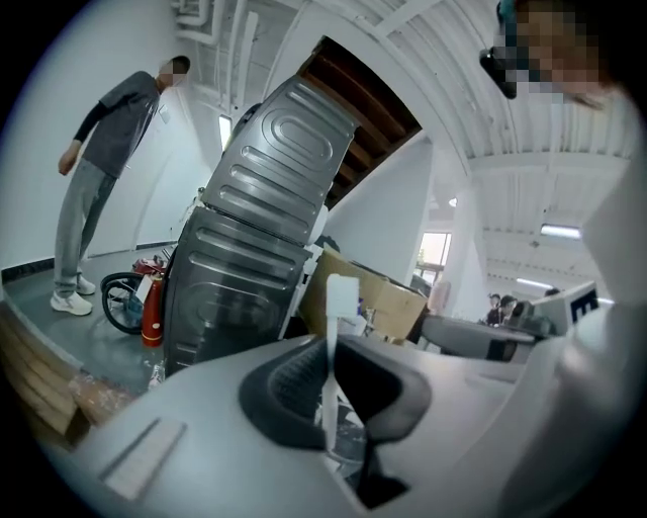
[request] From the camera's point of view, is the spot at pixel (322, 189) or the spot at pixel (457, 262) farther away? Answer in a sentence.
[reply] Of the pair the spot at pixel (457, 262) and the spot at pixel (322, 189), the one farther out is the spot at pixel (457, 262).
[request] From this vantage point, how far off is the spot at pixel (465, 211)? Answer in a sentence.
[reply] From where the picture was taken, the spot at pixel (465, 211) is about 1.42 m away.
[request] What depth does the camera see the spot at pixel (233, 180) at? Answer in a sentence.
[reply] Measured from the camera, the spot at pixel (233, 180) is 0.48 m away.
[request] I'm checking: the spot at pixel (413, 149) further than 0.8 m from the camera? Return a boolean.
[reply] true
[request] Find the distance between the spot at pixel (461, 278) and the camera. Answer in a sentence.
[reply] The spot at pixel (461, 278) lies at roughly 1.31 m from the camera.
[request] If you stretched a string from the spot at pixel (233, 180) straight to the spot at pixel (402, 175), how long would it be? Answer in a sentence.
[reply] The distance separating the spot at pixel (233, 180) and the spot at pixel (402, 175) is roughly 1.57 m.
